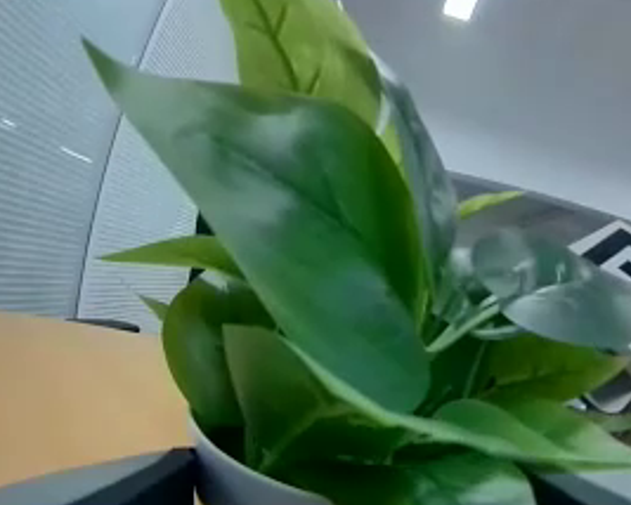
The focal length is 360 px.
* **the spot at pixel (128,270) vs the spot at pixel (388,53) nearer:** The spot at pixel (128,270)
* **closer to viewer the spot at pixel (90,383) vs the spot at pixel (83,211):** The spot at pixel (90,383)
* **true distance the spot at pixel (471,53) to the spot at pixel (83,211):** 130 inches
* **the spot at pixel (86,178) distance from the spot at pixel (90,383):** 38 inches
